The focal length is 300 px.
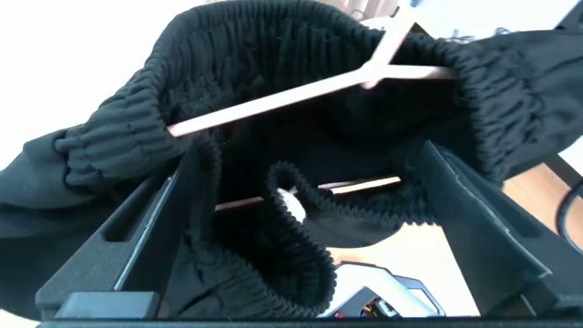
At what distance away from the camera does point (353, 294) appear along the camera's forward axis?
0.951m

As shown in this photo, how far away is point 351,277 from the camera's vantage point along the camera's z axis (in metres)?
0.966
